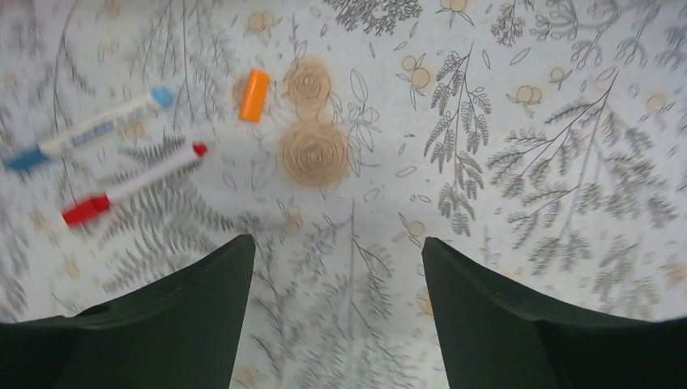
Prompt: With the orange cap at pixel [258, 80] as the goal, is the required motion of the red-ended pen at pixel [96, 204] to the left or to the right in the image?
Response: right

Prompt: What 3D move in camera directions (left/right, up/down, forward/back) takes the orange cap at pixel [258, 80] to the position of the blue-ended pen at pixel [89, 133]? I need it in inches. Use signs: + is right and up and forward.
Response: (-4, -1, +1)

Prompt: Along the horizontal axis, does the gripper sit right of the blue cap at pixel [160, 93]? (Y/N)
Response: Y.

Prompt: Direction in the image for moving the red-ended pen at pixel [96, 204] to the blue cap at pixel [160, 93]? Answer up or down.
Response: up

